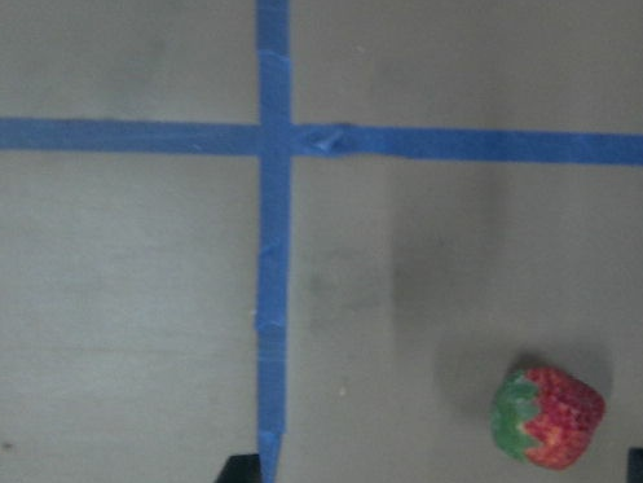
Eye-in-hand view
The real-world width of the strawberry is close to 3.1 cm.
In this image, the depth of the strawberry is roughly 18.4 cm.
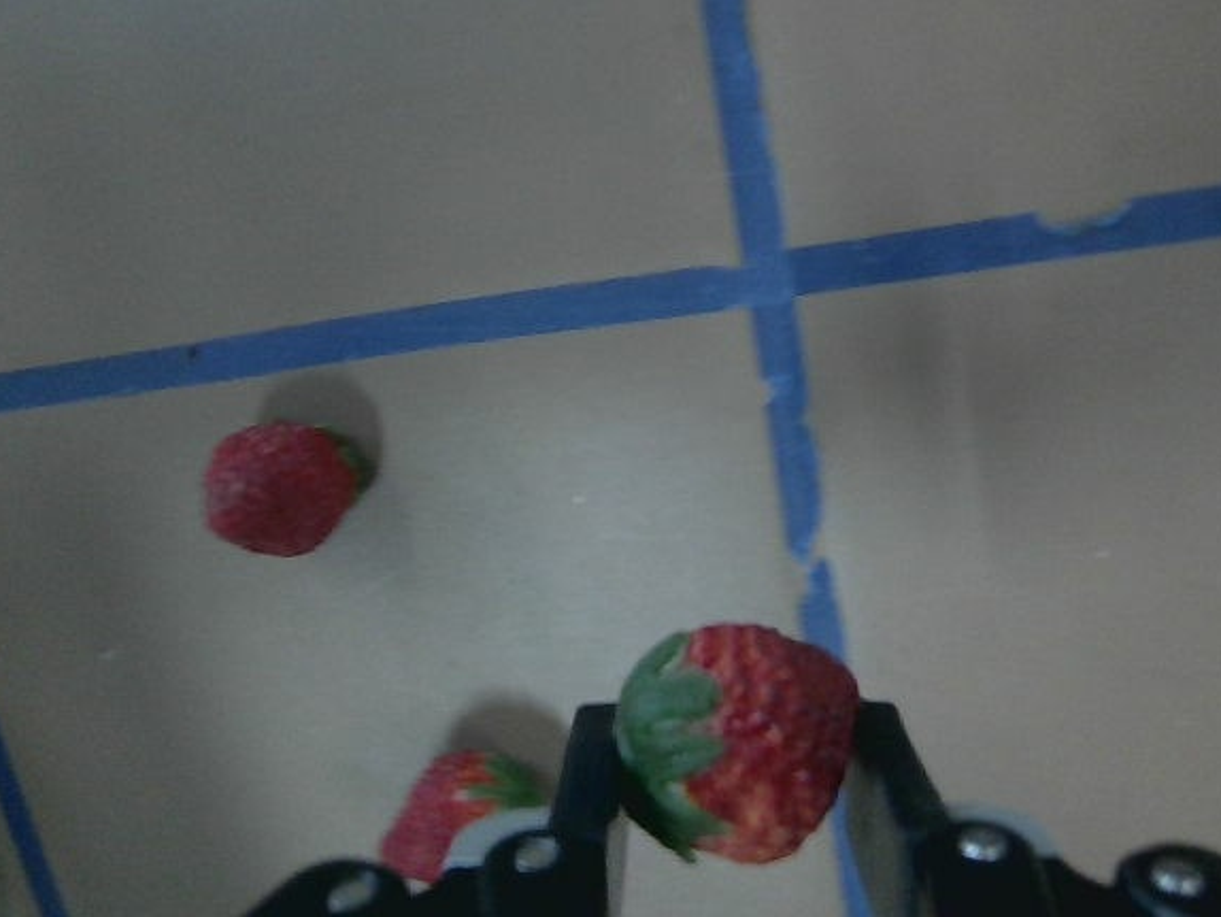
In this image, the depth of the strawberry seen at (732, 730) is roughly 13.5 cm.
